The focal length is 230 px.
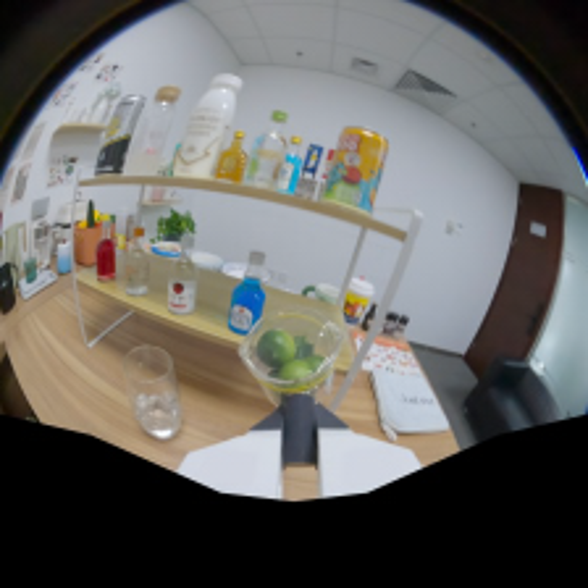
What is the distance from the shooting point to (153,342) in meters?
0.416

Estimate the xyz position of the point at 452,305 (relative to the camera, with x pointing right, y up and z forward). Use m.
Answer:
(1.755, -0.112, 2.098)

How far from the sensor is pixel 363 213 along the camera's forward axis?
8.40 inches

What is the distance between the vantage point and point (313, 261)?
2.077m

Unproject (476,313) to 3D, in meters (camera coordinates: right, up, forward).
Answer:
(2.194, -0.217, 2.101)

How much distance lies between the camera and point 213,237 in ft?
6.792

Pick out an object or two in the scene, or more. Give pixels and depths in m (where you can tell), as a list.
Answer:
- empty tumbler (153, 392): 0.191 m
- shelf (263, 198): 0.196 m
- worktop (80, 381)

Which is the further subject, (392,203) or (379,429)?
(392,203)

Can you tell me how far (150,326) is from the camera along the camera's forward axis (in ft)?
1.498

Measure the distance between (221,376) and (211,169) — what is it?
0.349 metres

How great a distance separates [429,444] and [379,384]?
0.188 m

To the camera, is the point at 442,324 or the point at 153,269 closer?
the point at 153,269

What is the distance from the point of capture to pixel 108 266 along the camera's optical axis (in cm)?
27.5

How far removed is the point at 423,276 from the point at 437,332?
28.34 inches

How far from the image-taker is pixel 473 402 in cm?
127.6

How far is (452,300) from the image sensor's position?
207.9 cm

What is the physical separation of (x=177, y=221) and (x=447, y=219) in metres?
2.338

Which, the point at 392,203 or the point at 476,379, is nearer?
the point at 392,203
